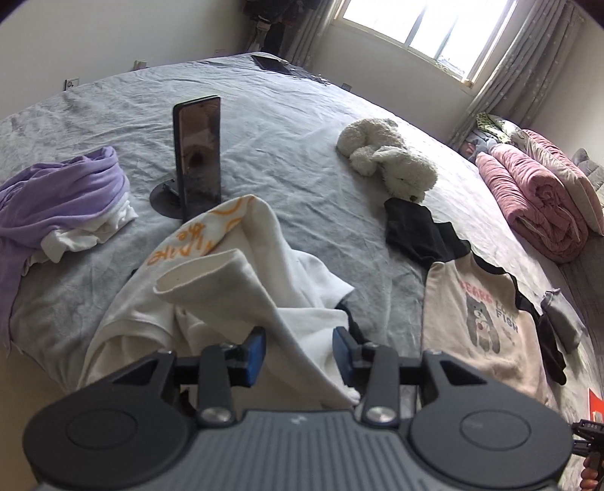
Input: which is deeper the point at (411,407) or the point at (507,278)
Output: The point at (507,278)
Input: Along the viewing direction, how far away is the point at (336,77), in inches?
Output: 84.7 inches
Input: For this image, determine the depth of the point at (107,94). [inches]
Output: 19.7 inches
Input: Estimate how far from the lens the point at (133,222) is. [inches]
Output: 12.0 inches
